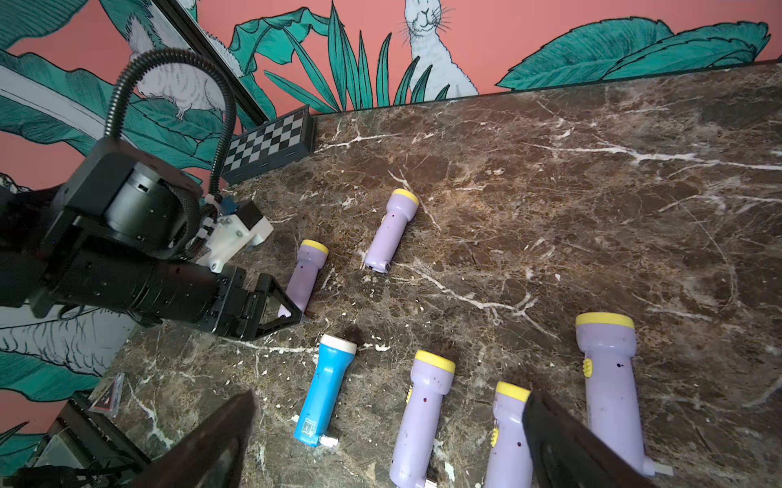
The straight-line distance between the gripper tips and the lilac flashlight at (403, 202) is 34 cm.
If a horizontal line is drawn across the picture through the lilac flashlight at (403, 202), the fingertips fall below it.
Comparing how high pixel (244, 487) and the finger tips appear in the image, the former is lower.
